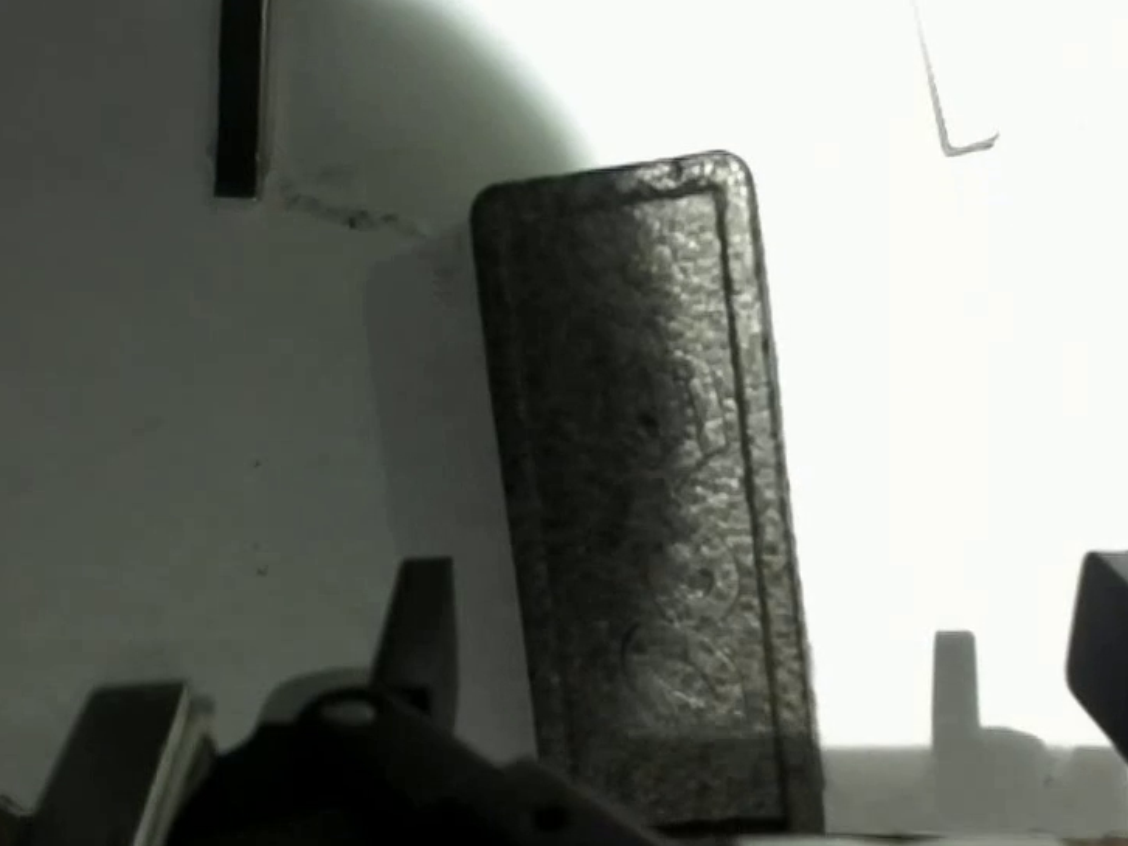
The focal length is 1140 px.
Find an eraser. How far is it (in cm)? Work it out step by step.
Pixel: (644, 495)
Opposite edges: (509, 520), (788, 487)
Apparent size = √((788 − 509)² + (520 − 487)²) = 281 px
True size ≈ 5.2 cm
Distance = focal length × true size / apparent size = 1140 × 5.2 / 281 = 21.1 cm
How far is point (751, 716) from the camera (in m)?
0.21
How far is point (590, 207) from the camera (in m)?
0.21
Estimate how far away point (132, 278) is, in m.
0.24
